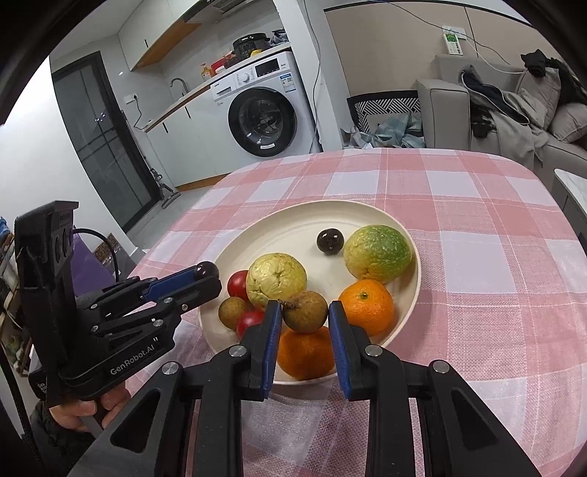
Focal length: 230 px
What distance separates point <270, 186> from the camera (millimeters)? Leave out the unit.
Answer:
396
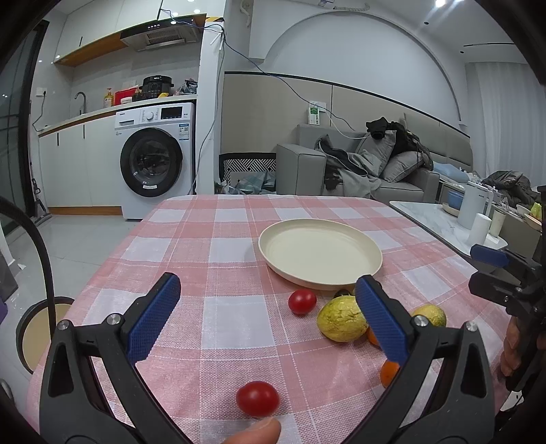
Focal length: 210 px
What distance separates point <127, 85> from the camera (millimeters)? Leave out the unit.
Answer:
1457
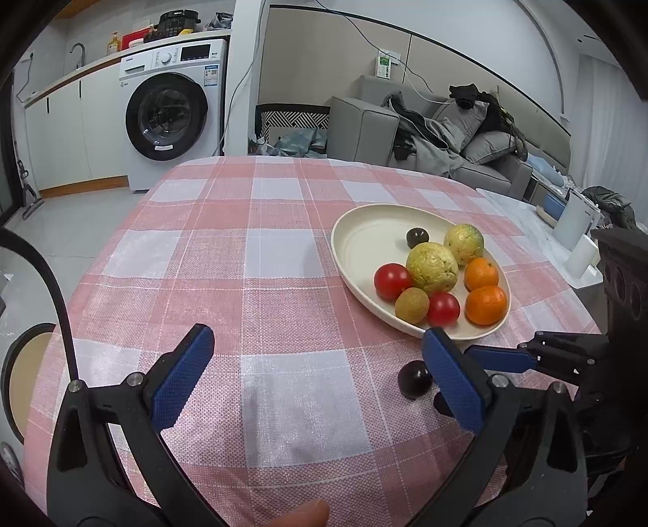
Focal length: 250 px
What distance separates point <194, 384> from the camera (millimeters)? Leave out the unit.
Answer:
83
